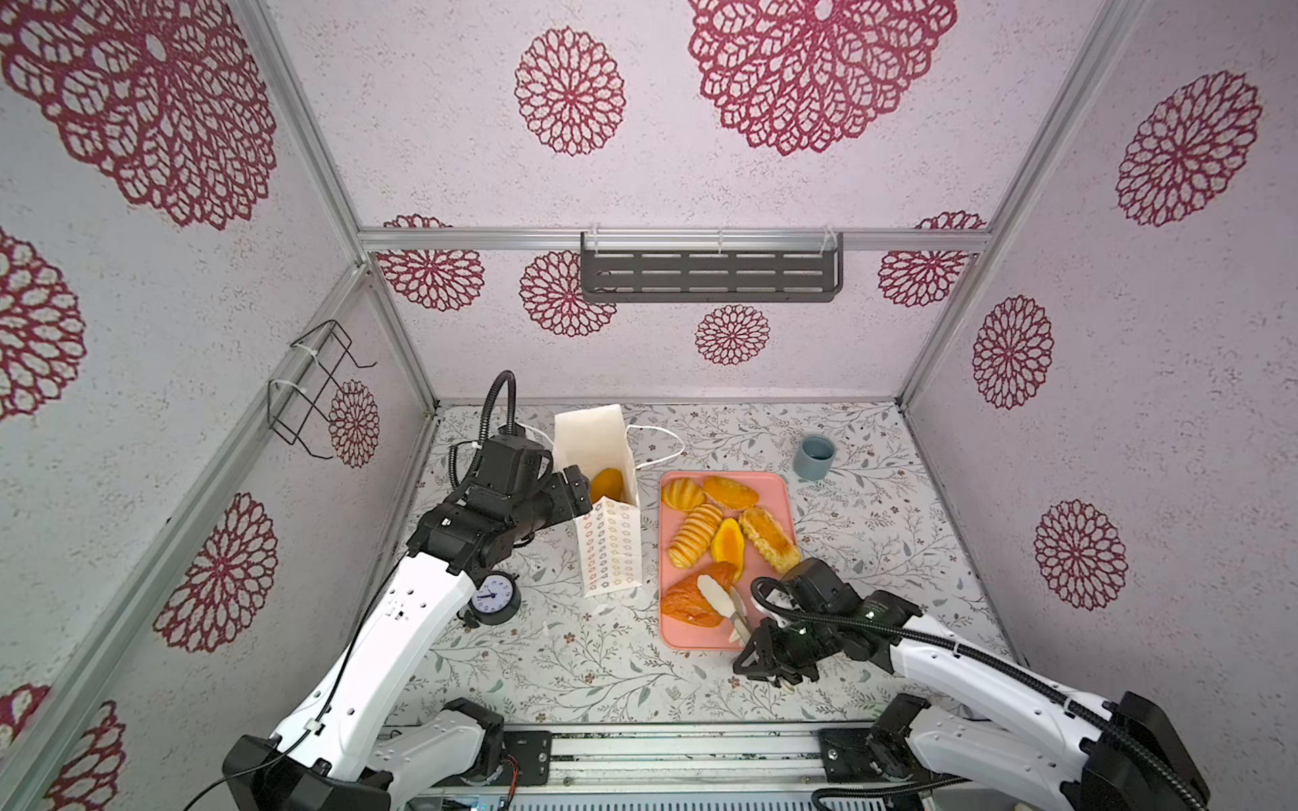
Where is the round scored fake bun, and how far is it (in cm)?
(683, 494), 101.8 cm
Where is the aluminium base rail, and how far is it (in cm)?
(848, 756), 75.0 cm
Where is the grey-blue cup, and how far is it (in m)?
(813, 459), 1.045 m
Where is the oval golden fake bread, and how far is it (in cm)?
(727, 493), 101.2 cm
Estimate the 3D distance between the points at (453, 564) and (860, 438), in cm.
98.8
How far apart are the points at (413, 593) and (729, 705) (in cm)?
56.3
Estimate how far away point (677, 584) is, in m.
0.913
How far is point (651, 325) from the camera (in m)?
1.124
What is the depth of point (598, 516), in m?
0.756
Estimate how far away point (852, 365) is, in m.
1.220
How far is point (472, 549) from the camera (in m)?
0.482
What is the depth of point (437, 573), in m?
0.471
